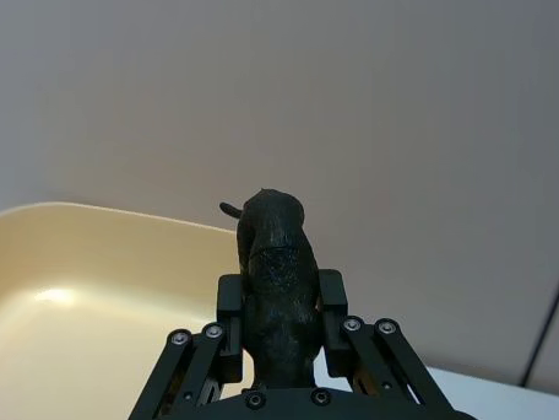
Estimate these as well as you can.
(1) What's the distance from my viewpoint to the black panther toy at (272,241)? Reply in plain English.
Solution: Its depth is about 17.1 centimetres.
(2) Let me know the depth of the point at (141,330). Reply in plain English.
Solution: Roughly 36.6 centimetres from the viewpoint.
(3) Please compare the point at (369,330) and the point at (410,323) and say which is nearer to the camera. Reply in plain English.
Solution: Going with the point at (369,330).
